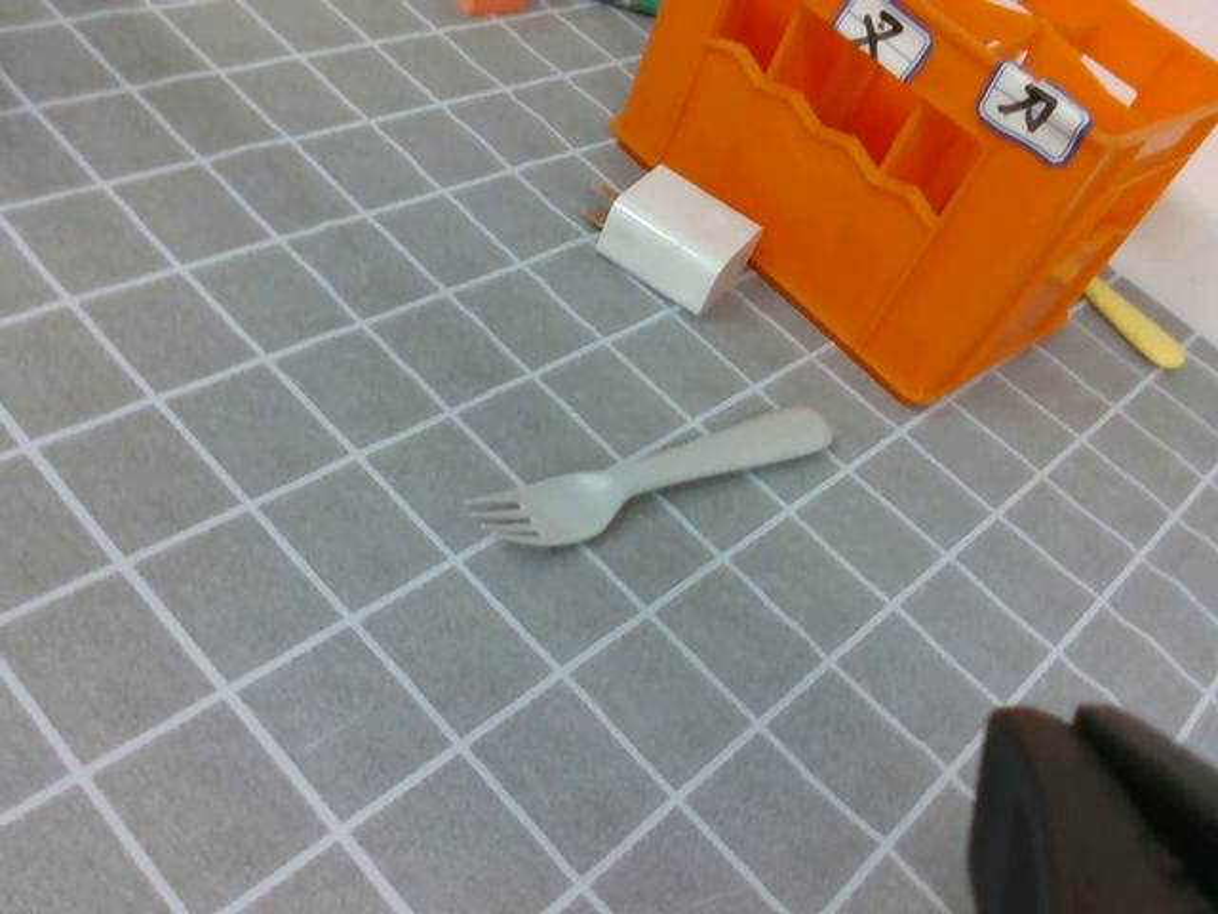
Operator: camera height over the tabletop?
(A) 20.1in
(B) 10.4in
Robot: B
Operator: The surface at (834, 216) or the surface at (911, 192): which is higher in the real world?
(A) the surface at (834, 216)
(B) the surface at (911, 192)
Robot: B
